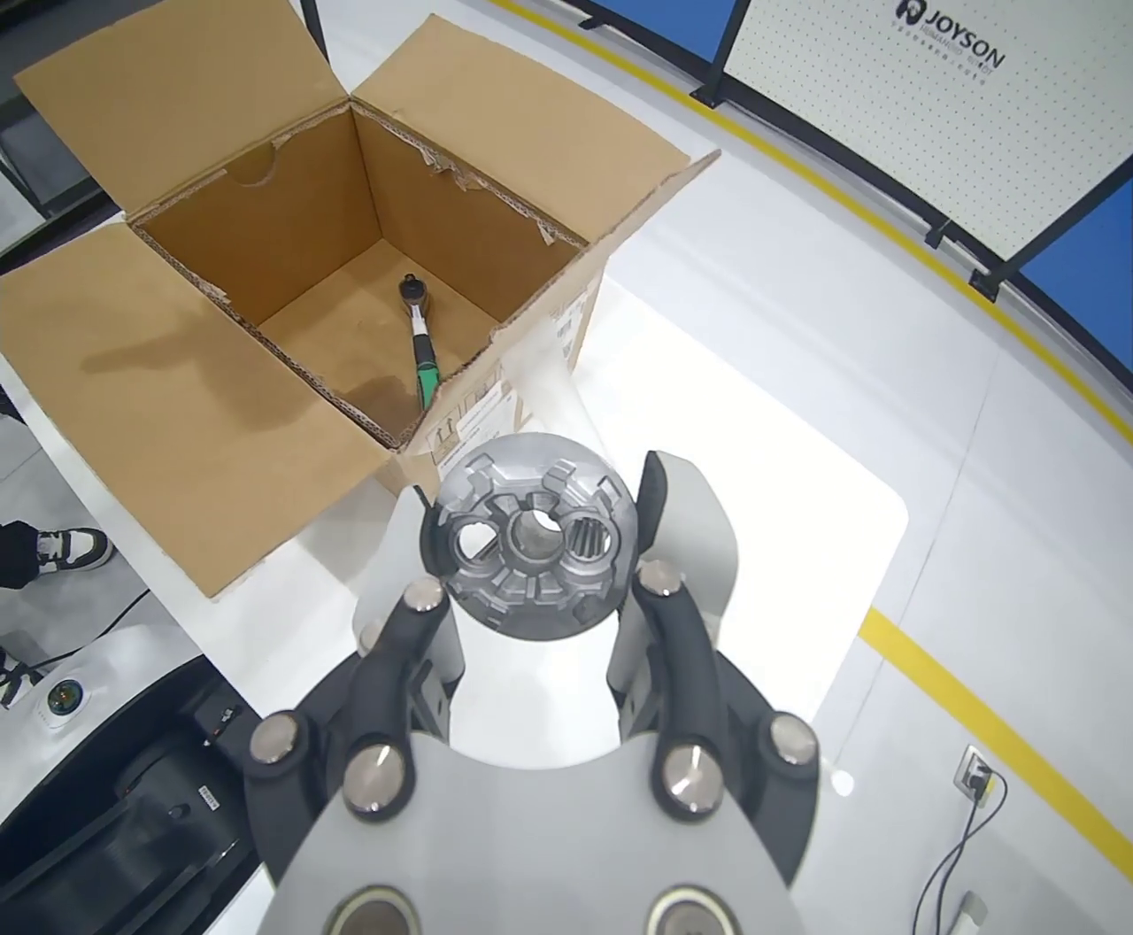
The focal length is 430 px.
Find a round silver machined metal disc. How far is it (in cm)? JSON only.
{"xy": [528, 569], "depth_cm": 10.6}
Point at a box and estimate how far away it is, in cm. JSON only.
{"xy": [222, 349], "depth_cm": 26.8}
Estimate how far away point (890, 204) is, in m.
1.765
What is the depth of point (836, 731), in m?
0.977
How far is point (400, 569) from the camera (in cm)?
9.5
